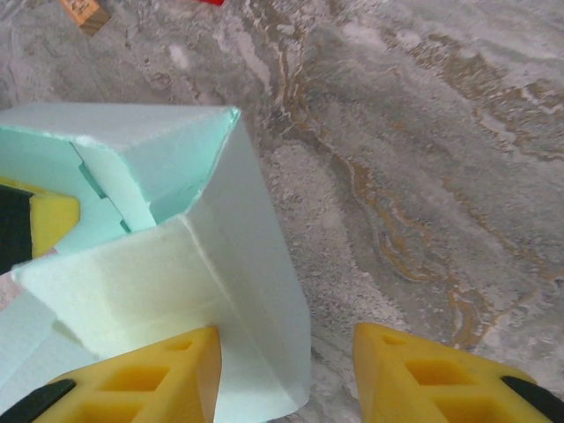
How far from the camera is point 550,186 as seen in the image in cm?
18.5

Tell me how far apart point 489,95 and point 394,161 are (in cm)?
6.9

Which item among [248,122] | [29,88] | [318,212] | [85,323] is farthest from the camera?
[29,88]

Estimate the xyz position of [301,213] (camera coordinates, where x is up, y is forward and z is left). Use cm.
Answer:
(-0.1, 22.5, -1.2)

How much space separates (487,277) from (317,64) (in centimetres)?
17.9

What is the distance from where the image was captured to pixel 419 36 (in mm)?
232

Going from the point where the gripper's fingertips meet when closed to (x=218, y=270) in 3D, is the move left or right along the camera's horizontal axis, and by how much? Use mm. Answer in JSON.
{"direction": "left", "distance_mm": 17}

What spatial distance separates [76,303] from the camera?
8.8 cm

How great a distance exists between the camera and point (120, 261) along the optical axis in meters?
0.081

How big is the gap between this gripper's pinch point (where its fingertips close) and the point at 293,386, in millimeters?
31

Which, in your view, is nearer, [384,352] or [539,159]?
[384,352]

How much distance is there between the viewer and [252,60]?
0.271 meters

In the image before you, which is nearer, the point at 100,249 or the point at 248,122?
the point at 100,249

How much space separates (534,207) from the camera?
7.26 inches

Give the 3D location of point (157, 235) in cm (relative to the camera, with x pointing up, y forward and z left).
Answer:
(-0.5, 7.7, 2.8)

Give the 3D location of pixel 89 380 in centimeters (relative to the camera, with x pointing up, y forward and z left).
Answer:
(-3.2, 6.5, 3.7)

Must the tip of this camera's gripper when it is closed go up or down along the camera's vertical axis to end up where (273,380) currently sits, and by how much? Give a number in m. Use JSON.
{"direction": "down", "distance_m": 0.017}

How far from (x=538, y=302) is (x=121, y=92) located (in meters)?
0.343

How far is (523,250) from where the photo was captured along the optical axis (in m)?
0.181

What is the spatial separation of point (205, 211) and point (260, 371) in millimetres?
56

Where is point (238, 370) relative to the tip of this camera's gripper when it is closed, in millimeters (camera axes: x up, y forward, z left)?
(-13, 11, 15)

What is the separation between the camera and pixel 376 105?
22.8cm

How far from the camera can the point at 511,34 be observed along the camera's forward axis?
21.2 centimetres

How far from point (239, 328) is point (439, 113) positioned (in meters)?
0.188

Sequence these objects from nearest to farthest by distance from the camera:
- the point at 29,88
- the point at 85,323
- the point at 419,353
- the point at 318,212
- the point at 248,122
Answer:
1. the point at 419,353
2. the point at 85,323
3. the point at 318,212
4. the point at 248,122
5. the point at 29,88

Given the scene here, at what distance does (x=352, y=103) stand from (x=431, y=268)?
11.9cm
